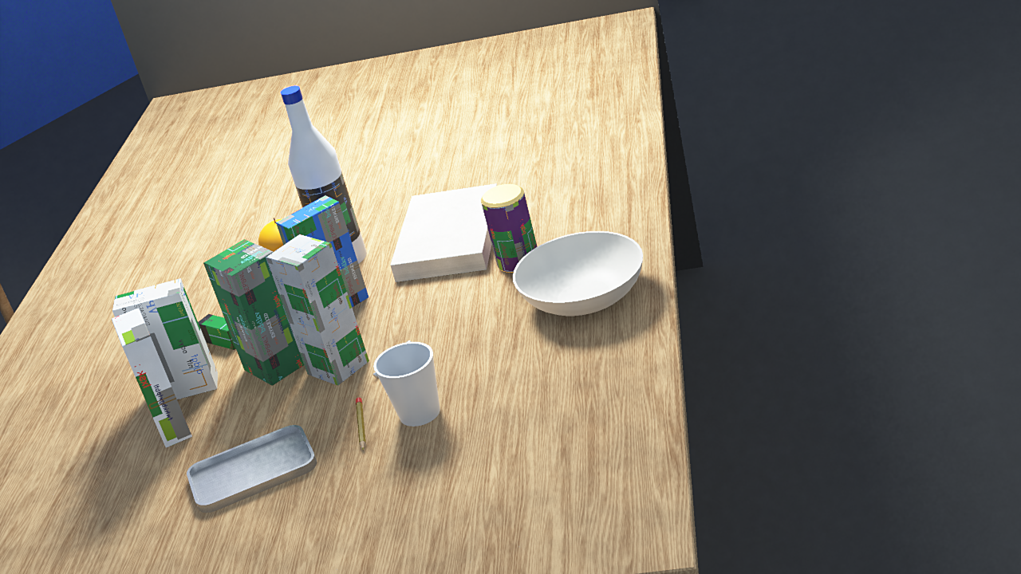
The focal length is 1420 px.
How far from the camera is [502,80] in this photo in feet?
9.14

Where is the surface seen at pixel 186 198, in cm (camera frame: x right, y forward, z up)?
(-60.0, 263.7, 16.5)

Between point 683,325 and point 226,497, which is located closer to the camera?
point 226,497

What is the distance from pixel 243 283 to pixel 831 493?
3.827ft

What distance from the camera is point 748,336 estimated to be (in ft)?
9.83

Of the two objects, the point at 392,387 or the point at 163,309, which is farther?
the point at 163,309

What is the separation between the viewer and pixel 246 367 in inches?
81.32

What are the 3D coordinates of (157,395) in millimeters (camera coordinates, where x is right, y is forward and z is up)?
(-474, 1913, -146)

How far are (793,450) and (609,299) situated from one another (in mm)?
852

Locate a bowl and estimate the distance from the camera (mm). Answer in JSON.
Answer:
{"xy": [579, 273], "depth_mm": 2092}

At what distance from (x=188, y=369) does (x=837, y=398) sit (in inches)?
51.90

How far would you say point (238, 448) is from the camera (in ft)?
6.21

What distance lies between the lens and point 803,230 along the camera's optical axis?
330.7cm

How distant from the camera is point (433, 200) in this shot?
2339 mm

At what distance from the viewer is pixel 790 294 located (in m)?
3.10

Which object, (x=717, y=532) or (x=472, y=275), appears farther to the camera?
(x=717, y=532)

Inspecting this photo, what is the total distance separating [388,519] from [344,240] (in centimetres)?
54.2

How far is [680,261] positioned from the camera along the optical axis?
326.4 centimetres
